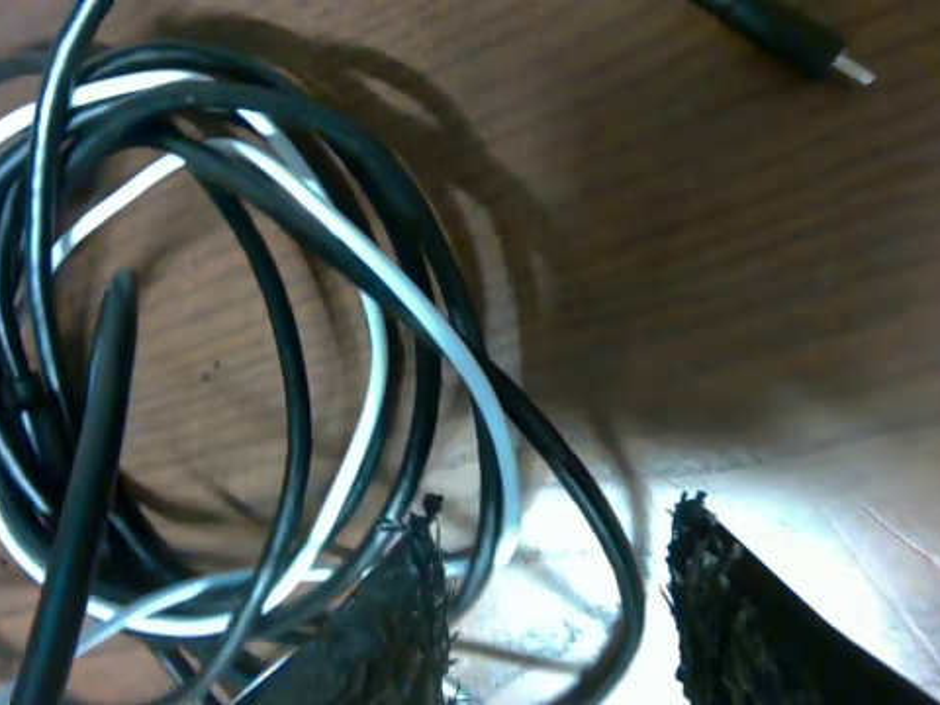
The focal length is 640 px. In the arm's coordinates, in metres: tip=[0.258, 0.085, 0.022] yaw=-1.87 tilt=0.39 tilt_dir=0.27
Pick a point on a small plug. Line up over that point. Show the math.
Small plug: pixel (788, 36)
Where the gripper would land: (573, 507)
Gap right in the image ≈ 0.036 m
Gap up in the image ≈ 0.086 m
Image right, in the arm's axes = (cos(yaw), sin(yaw)) = (cos(-1.87), sin(-1.87)) = (-0.295, -0.956)
Image up, in the arm's axes = (-sin(yaw), cos(yaw)) = (0.956, -0.295)
Move = gap right × image right + gap up × image up = 0.036 × (-0.295, -0.956) + 0.086 × (0.956, -0.295) = (0.072, -0.060) m
New position = tip + move = (0.258, 0.085) + (0.072, -0.060) = (0.330, 0.025) m
Distance to move = √(0.072² + (-0.060)²) = 0.094 m
Already lined up (within 0.02 m)? 0.094 ≥ 0.02, so no
